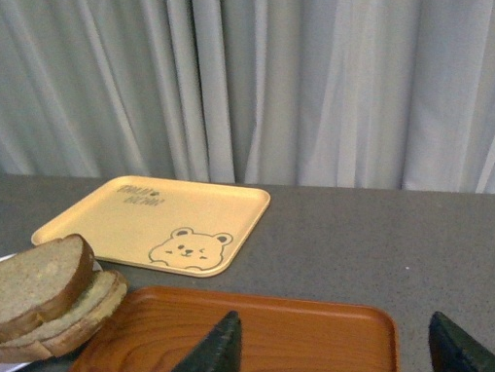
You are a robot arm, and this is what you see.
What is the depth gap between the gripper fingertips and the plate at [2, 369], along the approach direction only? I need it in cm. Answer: Around 17.3 cm
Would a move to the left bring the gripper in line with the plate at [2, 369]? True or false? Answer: True
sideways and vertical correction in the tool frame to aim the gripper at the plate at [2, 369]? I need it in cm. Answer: 29.2 cm left / 22.0 cm down
